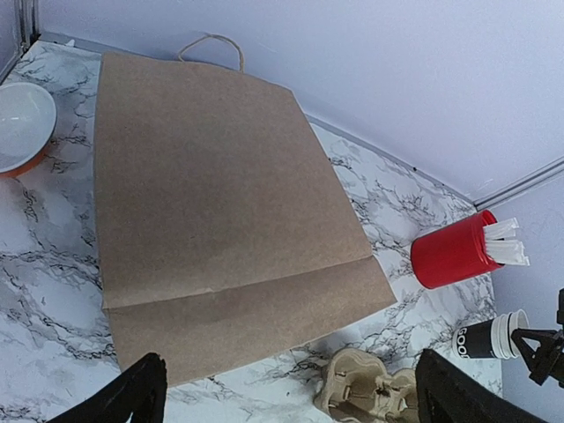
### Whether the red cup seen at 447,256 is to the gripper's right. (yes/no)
yes

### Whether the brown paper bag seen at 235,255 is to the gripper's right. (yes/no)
no

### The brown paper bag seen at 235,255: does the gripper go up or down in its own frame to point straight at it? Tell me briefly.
Move the gripper down.

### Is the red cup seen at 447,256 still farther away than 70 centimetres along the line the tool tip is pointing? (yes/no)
no

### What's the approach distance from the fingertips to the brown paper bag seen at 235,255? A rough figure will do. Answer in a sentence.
Along where the gripper points, the separation between its tips and the brown paper bag seen at 235,255 is 0.13 metres.

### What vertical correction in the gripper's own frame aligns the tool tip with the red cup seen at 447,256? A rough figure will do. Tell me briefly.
It's 0.16 metres down.

